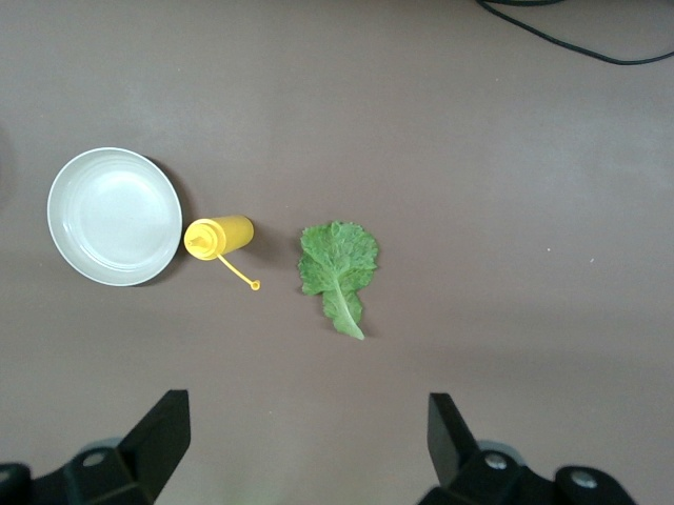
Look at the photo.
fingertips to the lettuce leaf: 425 mm
